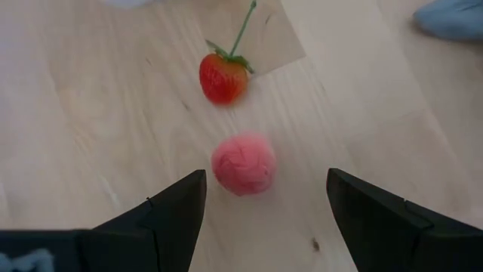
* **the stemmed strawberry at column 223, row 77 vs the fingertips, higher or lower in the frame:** higher
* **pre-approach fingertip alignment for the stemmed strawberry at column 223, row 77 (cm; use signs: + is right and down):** (-2, -4)
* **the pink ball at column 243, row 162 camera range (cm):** 10
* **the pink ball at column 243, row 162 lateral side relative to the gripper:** left
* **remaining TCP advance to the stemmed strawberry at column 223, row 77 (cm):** 2
